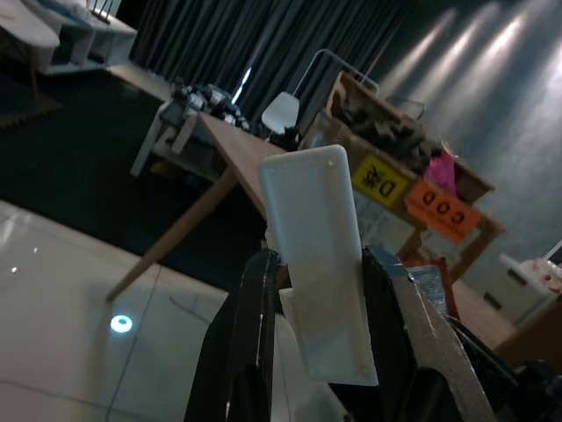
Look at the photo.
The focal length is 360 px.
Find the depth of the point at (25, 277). 976 mm
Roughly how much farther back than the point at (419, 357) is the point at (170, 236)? 936 mm
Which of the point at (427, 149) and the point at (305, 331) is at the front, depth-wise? The point at (305, 331)
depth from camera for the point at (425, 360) 64 mm
